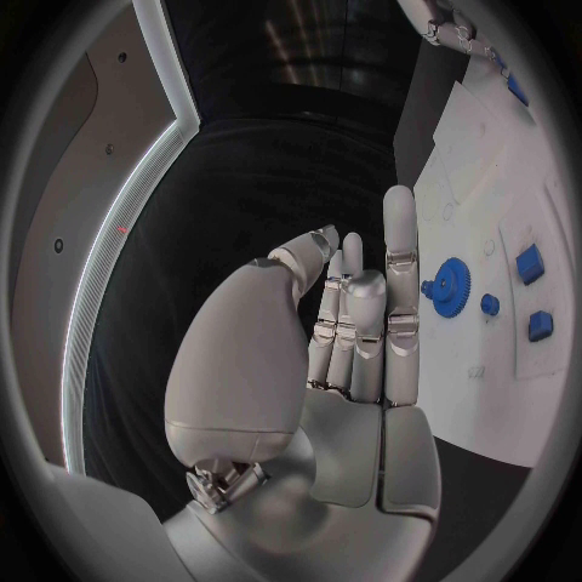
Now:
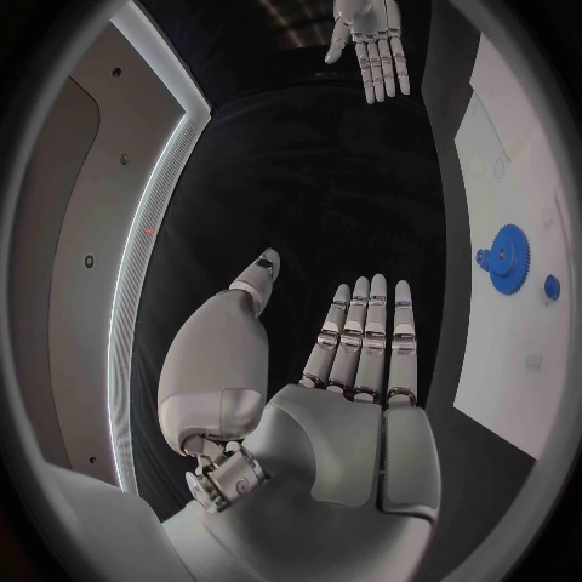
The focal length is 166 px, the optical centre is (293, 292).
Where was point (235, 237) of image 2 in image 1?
[206, 252]
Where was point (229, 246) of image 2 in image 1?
[199, 261]
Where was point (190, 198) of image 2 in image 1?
[167, 205]
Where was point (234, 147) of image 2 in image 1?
[216, 164]
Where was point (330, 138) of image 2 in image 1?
[307, 172]
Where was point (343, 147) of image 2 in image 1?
[318, 182]
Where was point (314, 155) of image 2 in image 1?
[290, 186]
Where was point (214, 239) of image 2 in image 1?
[185, 251]
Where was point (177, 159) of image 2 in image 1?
[160, 163]
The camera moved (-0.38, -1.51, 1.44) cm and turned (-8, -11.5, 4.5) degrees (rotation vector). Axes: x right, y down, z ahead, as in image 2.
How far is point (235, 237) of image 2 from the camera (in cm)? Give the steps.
In image 1: (206, 252)
Lens distortion: too large to triangulate
Estimated depth ≈ 60.8 cm
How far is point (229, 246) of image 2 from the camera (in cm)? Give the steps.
In image 1: (199, 261)
Lens distortion: too large to triangulate
Estimated depth ≈ 61.2 cm
